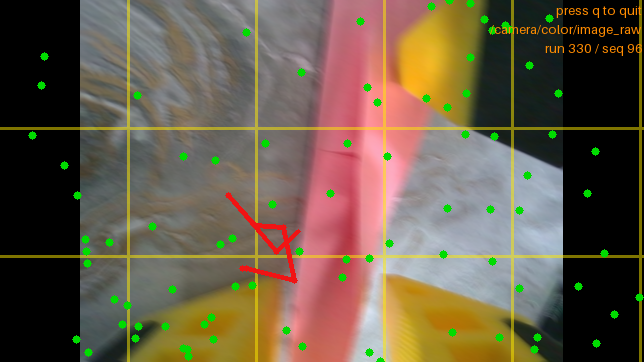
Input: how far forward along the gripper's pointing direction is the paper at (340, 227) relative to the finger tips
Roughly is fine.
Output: 2 cm.
